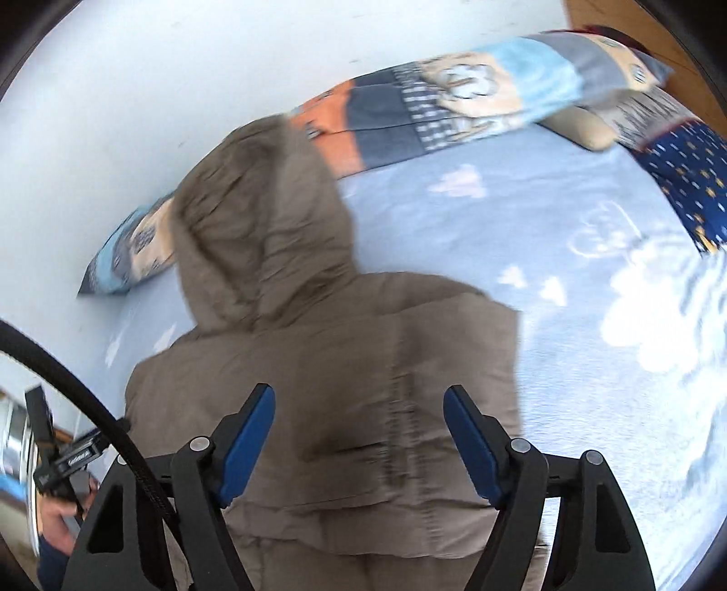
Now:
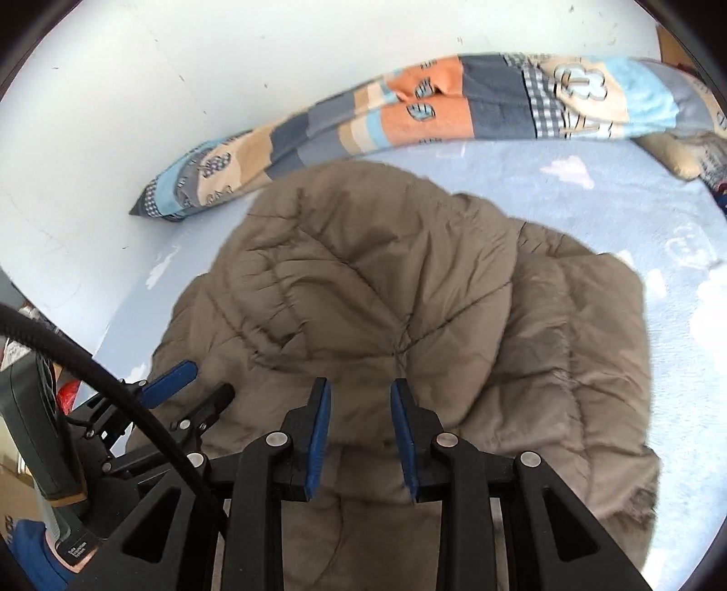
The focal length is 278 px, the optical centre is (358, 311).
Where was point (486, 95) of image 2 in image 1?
[367, 123]
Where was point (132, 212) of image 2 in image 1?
[80, 293]
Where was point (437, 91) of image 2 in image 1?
[322, 131]
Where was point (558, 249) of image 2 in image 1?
[418, 294]
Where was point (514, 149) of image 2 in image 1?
[403, 173]
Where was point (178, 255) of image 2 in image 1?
[127, 332]
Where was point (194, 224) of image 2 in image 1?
[137, 298]
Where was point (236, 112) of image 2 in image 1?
[160, 175]
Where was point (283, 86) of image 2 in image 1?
[197, 143]
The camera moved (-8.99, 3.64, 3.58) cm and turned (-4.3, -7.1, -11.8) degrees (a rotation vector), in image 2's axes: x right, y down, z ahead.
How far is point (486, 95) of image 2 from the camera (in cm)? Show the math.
Same point in image 1: (367, 123)
Lens distortion: too large to triangulate
Depth ≈ 34.3 cm
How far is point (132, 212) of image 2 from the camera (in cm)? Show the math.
Same point in image 1: (80, 293)
Lens distortion: too large to triangulate
Depth ≈ 69.6 cm
